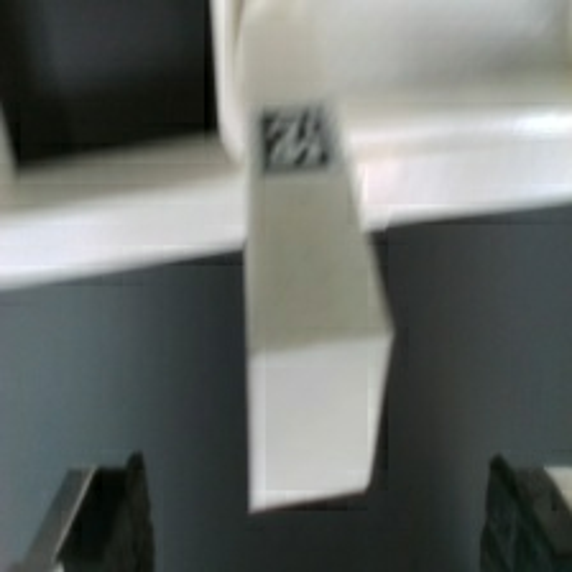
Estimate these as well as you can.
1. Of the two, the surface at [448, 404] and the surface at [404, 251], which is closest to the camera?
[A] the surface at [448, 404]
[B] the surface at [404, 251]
B
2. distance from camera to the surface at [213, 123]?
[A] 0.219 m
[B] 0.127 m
A
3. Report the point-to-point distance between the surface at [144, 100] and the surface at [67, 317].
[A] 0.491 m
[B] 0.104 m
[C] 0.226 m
B
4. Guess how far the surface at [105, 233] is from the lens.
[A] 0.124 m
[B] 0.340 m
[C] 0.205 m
C
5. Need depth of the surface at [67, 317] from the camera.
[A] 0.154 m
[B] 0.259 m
B
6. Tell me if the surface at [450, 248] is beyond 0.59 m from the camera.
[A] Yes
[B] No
B
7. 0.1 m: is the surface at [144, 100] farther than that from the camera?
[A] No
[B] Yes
B
